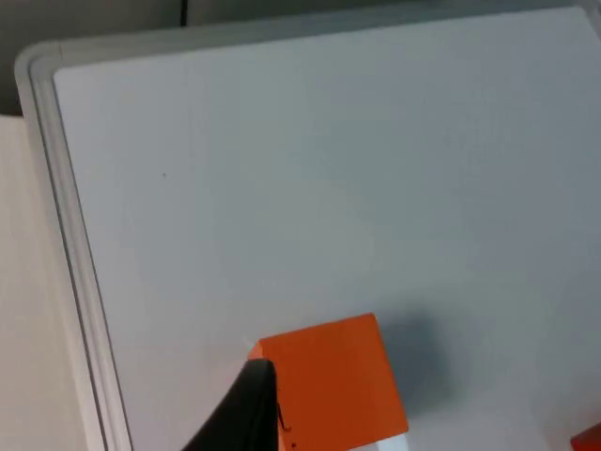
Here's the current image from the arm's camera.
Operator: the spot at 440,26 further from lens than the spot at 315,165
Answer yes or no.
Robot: Yes
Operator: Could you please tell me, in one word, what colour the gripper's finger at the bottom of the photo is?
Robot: Black
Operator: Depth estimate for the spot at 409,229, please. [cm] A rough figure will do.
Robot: About 34 cm
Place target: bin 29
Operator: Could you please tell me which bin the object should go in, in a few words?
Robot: Bin 29
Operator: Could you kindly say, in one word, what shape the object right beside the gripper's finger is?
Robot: Cube
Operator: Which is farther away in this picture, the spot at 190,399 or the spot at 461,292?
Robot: The spot at 461,292
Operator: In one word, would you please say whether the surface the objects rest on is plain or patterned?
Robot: Plain
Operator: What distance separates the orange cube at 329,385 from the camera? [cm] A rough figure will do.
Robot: About 24 cm
